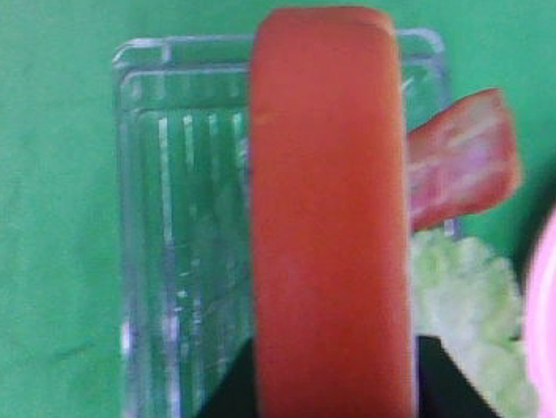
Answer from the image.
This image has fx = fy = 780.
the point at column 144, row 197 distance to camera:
0.341 m
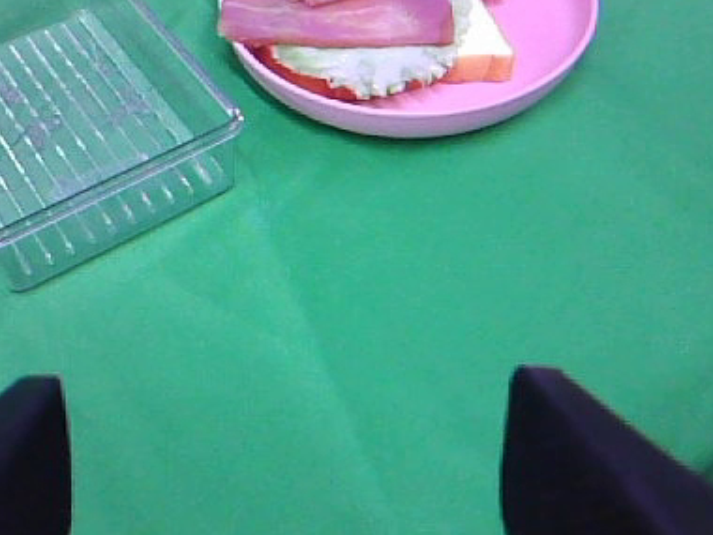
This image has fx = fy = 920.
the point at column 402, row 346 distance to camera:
0.416 m
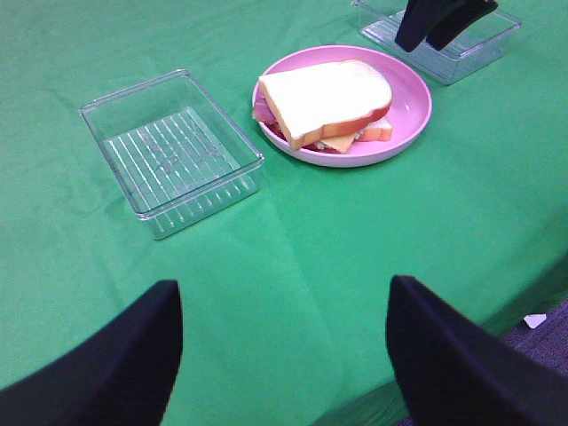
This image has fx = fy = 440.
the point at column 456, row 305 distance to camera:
0.382 m
